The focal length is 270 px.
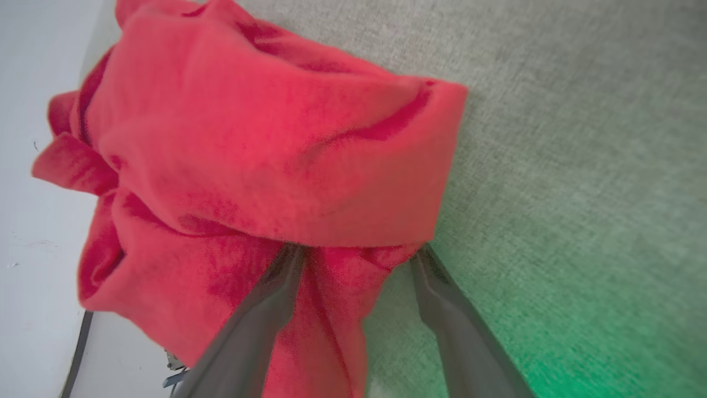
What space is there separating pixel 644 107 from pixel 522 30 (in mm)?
35

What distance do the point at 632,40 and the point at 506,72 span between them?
0.028 meters

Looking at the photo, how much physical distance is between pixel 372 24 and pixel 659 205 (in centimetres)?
10.1

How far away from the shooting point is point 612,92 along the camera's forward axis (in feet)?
0.215

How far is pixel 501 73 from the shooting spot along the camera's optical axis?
7.9cm

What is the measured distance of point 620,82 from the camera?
0.065 m

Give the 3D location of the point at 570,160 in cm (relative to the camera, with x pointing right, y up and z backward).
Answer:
(5.9, 1.0, -7.2)

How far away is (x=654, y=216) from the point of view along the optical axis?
61 millimetres

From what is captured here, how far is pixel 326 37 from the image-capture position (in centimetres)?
11.3

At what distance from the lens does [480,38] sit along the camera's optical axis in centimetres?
8.1

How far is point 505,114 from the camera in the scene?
8.0 cm

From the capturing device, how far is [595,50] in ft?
0.217

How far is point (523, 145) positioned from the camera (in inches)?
3.08

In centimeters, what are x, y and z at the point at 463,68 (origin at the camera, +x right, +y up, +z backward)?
(3.5, 4.1, -8.6)

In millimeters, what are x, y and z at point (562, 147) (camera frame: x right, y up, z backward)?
(57, 14, -73)
